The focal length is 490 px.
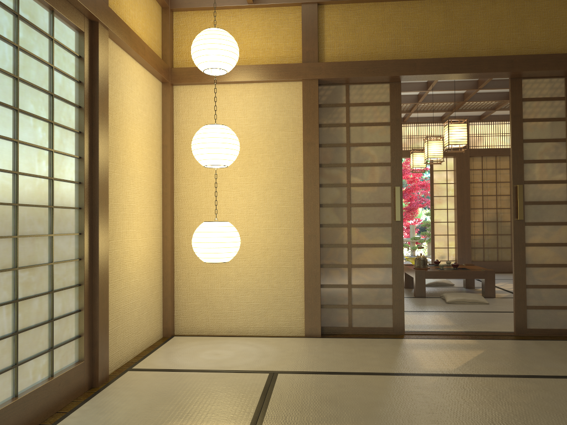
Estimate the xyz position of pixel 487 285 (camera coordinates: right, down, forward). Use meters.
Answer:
(2.60, 0.93, 6.27)

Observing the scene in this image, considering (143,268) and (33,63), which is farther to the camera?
(143,268)

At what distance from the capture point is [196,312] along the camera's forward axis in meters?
4.36

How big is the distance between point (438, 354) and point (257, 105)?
253cm

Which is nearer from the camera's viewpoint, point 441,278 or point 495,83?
point 441,278

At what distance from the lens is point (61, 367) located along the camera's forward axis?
2684mm

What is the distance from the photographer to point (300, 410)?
255 cm

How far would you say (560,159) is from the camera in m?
4.24

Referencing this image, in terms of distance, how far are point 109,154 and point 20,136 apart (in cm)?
93

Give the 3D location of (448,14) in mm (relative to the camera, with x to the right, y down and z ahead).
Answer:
(1421, -1707, 4222)

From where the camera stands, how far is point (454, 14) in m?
4.22

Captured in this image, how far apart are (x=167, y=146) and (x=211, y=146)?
3.12 ft

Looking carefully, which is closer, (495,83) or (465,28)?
(465,28)

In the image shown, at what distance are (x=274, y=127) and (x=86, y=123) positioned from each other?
1798 mm

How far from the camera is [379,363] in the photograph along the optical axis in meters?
3.39

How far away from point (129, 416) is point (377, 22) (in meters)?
3.61

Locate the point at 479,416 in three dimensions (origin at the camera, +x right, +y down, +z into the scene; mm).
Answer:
(975, 1016, 2439)

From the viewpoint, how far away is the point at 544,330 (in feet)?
13.8

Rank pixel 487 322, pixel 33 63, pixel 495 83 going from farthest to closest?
pixel 495 83, pixel 487 322, pixel 33 63

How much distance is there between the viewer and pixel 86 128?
292cm

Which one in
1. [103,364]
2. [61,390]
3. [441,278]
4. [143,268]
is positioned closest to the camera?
[61,390]

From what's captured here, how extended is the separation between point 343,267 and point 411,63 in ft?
6.07

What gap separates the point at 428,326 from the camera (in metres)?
4.58
